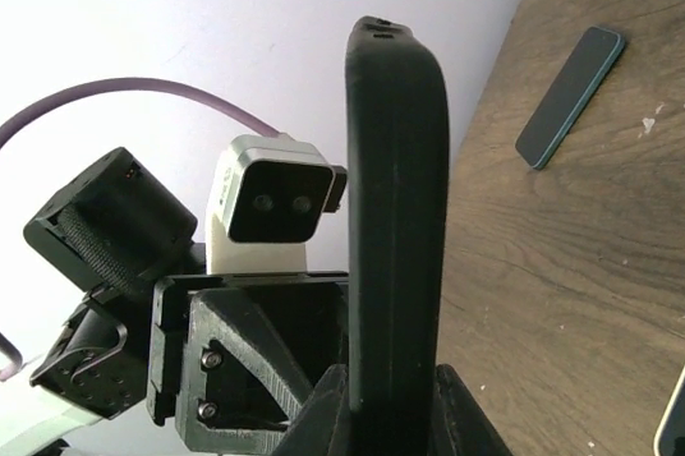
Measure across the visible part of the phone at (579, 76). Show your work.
Actual size ≈ 14.6 cm
Endpoints: (525, 159), (611, 30)
Size in the image = √((611 - 525)² + (159 - 30)²) = 155 px
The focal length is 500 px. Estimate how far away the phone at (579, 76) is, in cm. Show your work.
Distance from the camera = focal length × actual size / size in the image = 500 × 14.6 / 155 = 47.1 cm
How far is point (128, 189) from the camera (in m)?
0.253
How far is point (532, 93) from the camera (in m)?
0.590
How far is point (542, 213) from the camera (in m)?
0.480
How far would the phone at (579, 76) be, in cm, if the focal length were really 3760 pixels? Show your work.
Distance from the camera = focal length × actual size / size in the image = 3760 × 14.6 / 155 = 354.2 cm
